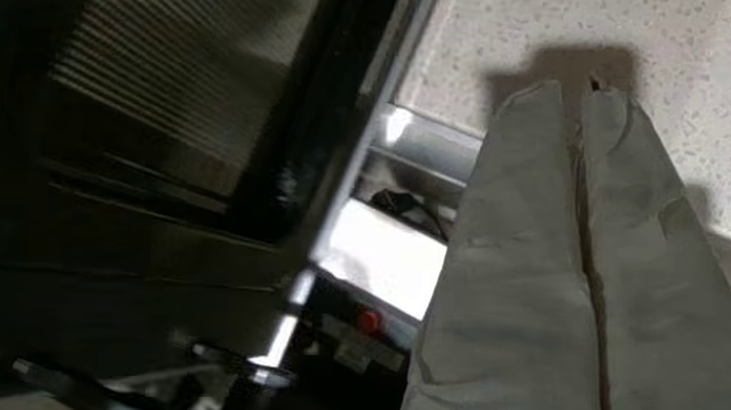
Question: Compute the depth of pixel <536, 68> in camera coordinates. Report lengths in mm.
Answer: around 381 millimeters

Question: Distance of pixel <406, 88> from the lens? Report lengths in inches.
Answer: around 15.6 inches

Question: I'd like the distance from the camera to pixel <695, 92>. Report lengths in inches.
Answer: around 14.3 inches

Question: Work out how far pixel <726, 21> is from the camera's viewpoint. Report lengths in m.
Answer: around 0.363 meters

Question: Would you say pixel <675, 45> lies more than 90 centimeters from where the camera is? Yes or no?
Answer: no

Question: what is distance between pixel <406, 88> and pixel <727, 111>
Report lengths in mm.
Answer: around 147 millimeters

